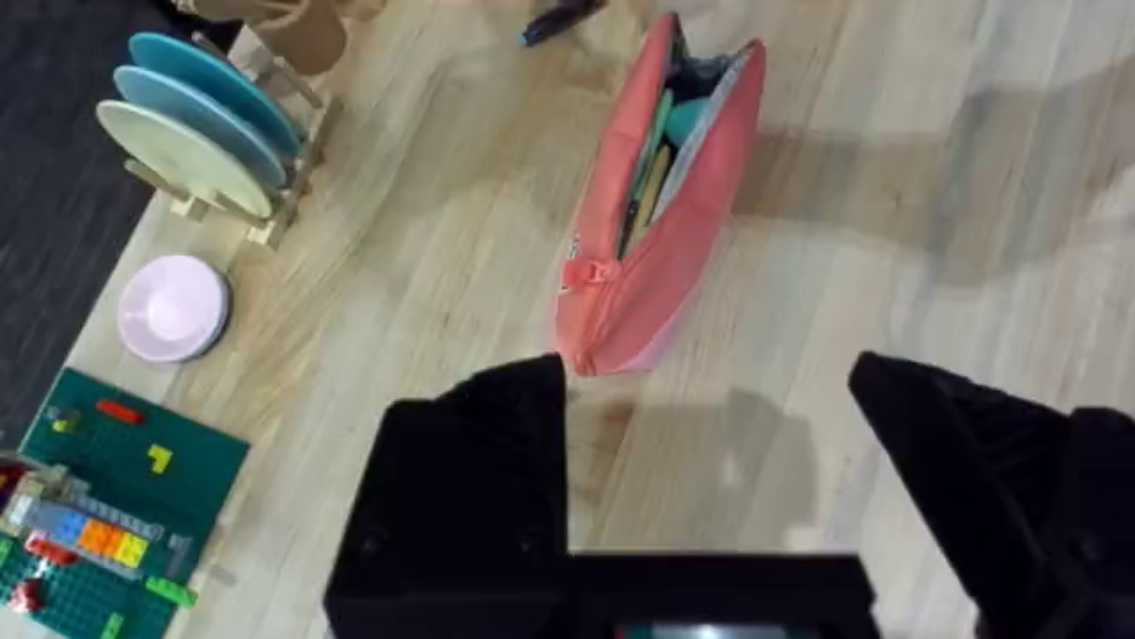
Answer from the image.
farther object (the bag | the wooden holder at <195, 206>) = the wooden holder
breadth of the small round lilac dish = 84 mm
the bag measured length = 223 mm
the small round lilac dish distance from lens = 474 mm
